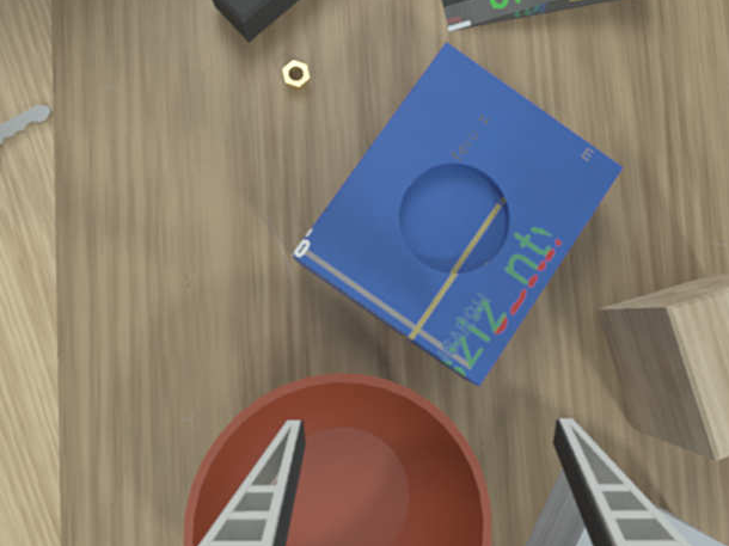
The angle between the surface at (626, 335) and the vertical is 0°.
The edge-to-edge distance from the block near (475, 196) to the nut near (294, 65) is 40 mm.
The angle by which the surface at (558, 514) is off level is 90°.
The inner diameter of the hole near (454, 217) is 41 mm.
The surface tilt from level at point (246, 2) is 1°.
